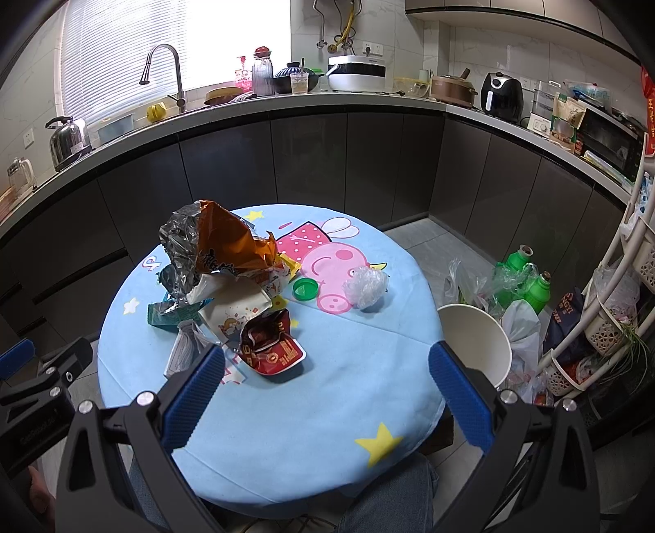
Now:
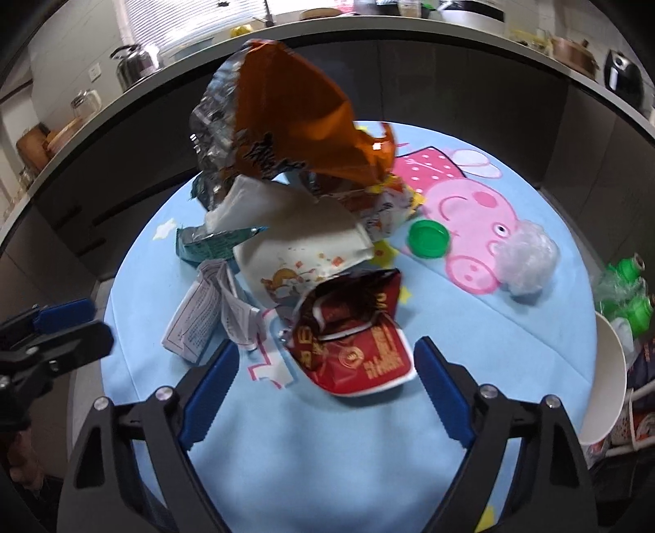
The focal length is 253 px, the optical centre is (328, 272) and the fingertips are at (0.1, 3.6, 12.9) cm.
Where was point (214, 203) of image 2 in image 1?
[179, 286]
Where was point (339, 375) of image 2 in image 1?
[268, 367]
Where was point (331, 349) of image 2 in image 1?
[261, 356]
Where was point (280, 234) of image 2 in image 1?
[223, 300]
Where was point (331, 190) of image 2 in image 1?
[244, 272]
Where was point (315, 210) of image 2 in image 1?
[238, 285]
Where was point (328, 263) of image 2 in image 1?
[250, 312]
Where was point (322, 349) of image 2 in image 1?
[256, 356]
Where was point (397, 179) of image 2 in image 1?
[281, 258]
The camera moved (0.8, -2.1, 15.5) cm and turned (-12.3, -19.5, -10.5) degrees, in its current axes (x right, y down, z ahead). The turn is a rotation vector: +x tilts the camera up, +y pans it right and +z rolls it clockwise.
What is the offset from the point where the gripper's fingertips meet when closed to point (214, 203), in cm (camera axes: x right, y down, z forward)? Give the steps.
Match in image 1: (179, 286)
Lens distortion: too large to triangulate
Depth by eye ≈ 13.6 cm
Right of the camera ≈ -6.9 cm
Down from the camera ≈ -4.1 cm
From the fingertips = (right, down, depth) - fingertips = (-6.9, -4.1, 13.6) - (0.1, 3.6, 12.9) = (-7.0, -7.7, 0.7) cm
If I closed now, would that point be between the fingertips? no
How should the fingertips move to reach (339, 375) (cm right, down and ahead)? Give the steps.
Match in image 1: (268, 367)
Lens distortion: small
With the camera's turn undone = (268, 367) rotated by (12.3, 19.5, 10.5) degrees = (346, 303)
Parallax in y = 303 - 375 = -72 px
Pixels from centre = 303 - 272 = 31 px
Depth = (focal length · move down - pixels from centre · move ahead) / parallax = (253 · (-2.1) - 31 · 15.5) / (-72) = (-531.3 - 480.5) / (-72) = -1011.8 / (-72) = 14.1 cm
Right of the camera ≈ 0.7 cm
Down from the camera ≈ 6.1 cm
From the fingertips = (right, down, depth) - fingertips = (0.7, 6.1, 14.1) - (0.1, 3.6, 12.9) = (0.6, 2.5, 1.2) cm
If I closed now, would that point be between the fingertips? no
